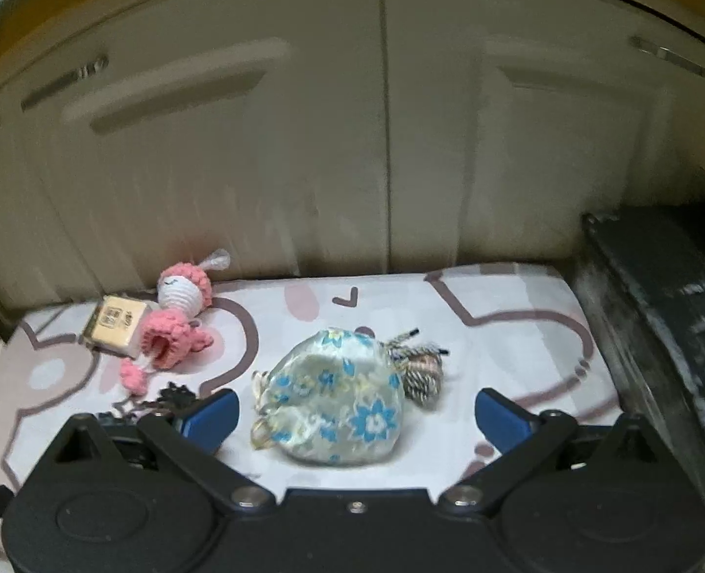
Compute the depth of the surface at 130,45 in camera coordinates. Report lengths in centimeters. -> 18.5 centimeters.
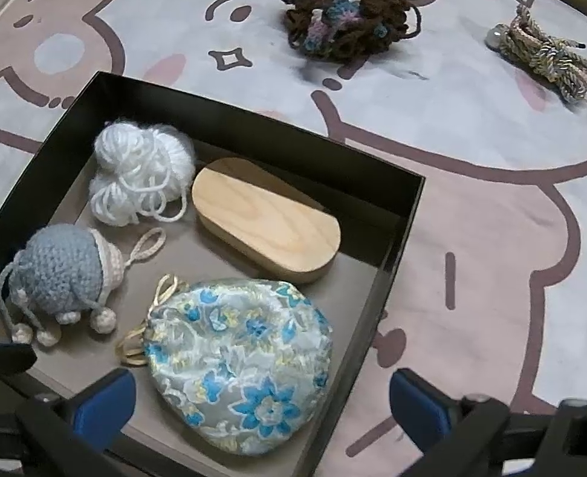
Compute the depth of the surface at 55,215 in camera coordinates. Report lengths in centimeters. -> 27.2 centimeters.
